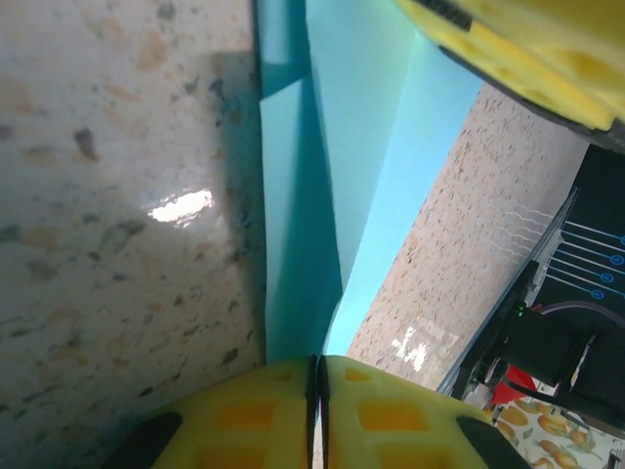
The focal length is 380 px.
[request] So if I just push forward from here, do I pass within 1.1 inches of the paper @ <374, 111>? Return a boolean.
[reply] False
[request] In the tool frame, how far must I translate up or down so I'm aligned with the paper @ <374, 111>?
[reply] The gripper should go 2.4 inches up.
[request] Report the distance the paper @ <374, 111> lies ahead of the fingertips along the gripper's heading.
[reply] Estimated 0.5 inches.
